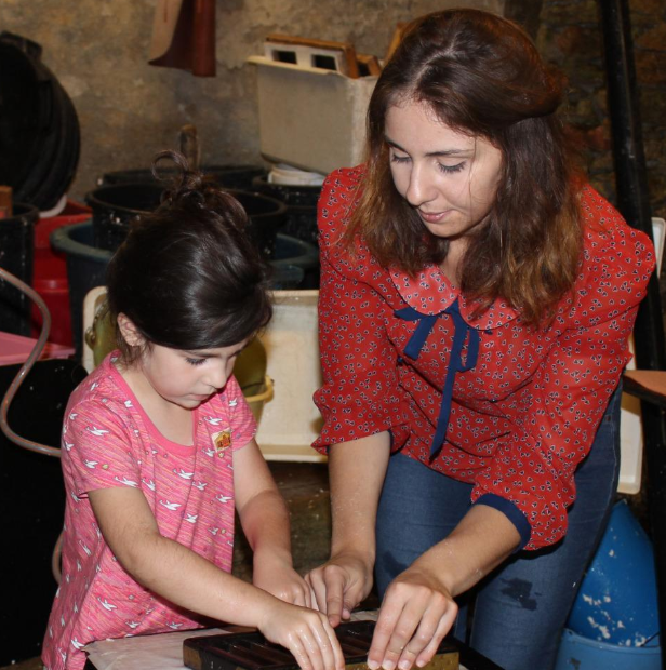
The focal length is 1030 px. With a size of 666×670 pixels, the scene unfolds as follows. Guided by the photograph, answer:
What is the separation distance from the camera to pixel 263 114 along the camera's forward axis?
135 inches

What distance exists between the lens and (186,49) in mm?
3611

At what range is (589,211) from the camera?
1.56 metres

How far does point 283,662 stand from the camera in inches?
47.6

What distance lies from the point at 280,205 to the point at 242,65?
1195mm

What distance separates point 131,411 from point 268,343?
45.1 inches

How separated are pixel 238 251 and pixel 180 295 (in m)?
0.11

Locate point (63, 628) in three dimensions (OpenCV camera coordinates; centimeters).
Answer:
(-40, 43, 153)

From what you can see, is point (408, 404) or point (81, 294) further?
point (81, 294)

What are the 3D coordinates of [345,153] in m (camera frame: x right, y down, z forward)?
(0.04, -0.54, 3.05)

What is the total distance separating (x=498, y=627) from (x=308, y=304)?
1.14m

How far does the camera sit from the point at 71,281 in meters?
2.74

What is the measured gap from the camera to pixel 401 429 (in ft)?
5.75

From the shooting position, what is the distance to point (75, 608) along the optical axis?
1.51 metres

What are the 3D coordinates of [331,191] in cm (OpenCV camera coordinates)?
(0, -23, 166)

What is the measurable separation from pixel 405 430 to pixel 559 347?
1.03 ft

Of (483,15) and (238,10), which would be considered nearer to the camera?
(483,15)

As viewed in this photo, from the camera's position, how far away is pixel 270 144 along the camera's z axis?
3412 millimetres

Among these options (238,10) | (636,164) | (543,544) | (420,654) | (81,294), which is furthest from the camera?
(238,10)

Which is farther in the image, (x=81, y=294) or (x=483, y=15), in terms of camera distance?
(x=81, y=294)

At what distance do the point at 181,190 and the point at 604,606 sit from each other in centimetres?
140

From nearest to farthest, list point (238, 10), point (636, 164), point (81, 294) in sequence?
point (636, 164), point (81, 294), point (238, 10)

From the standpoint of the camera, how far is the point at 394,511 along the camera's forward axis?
1.75m
